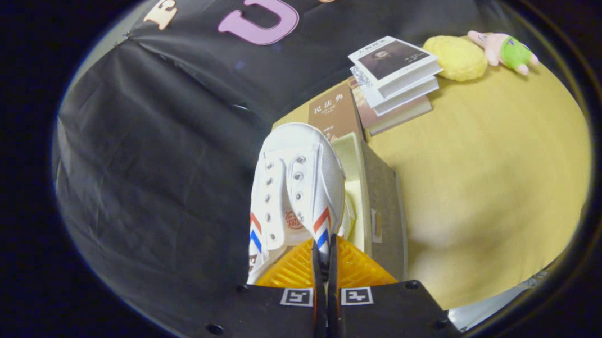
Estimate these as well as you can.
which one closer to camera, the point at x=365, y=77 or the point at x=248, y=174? point at x=365, y=77
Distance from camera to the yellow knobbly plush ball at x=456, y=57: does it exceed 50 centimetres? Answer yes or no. no
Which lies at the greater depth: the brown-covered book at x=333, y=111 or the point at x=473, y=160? brown-covered book at x=333, y=111
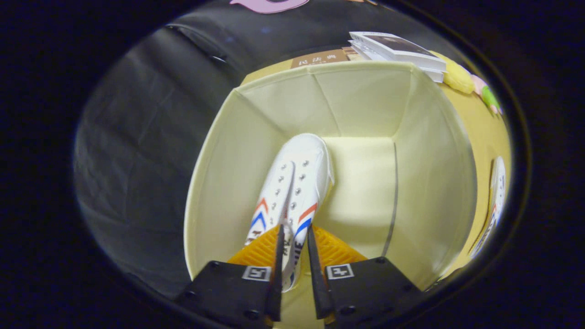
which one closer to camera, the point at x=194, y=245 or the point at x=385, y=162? point at x=194, y=245
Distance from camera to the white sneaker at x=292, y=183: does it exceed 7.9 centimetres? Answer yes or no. yes
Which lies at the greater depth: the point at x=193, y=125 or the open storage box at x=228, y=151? point at x=193, y=125
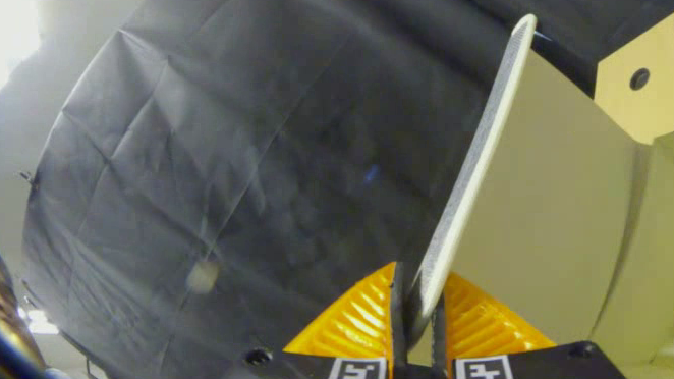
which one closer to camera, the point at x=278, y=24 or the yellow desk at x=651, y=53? yellow desk at x=651, y=53
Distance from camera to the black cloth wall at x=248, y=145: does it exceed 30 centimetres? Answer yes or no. yes
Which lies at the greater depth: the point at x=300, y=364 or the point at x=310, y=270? point at x=310, y=270
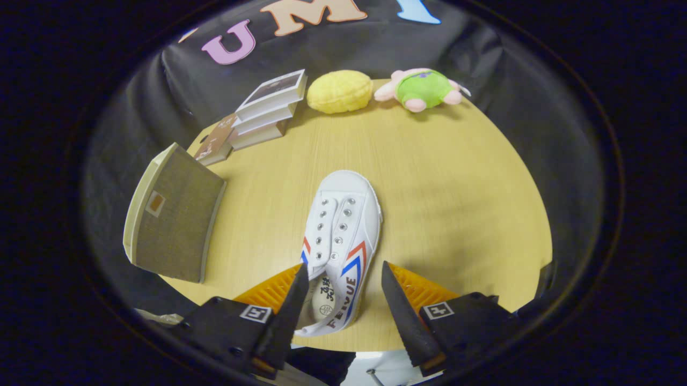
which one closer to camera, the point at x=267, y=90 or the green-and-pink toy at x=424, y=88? green-and-pink toy at x=424, y=88
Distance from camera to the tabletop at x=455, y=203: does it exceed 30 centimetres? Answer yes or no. no
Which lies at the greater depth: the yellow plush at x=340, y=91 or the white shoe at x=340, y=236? yellow plush
